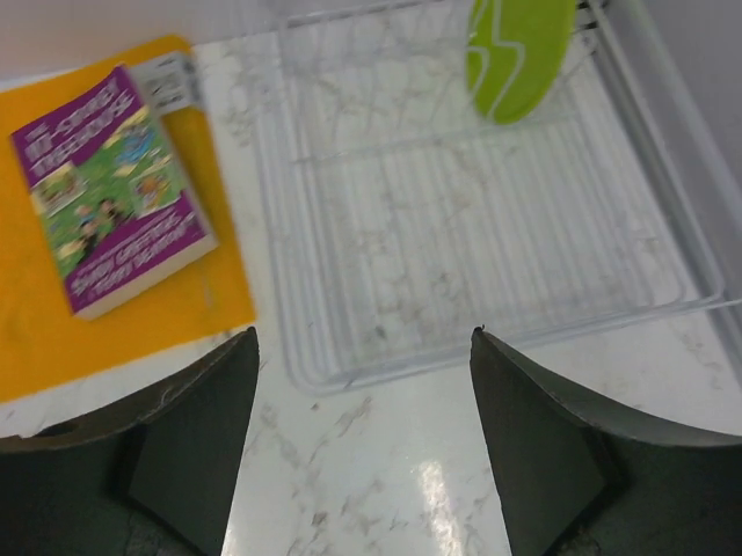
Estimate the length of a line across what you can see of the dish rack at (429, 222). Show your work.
Real span ≈ 39.8 cm
Edges: (266, 206), (654, 120)
Span in pixels = √((654 − 266)² + (206 − 120)²) = 397 px
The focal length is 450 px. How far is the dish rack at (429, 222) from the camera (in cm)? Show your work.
Depth = focal length × real span / span in pixels = 450 × 39.8 / 397 = 45.1 cm
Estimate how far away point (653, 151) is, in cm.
43.8
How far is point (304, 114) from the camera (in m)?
0.451
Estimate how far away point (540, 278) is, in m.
0.398
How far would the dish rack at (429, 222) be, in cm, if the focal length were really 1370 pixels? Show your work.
Depth = focal length × real span / span in pixels = 1370 × 39.8 / 397 = 137.3 cm
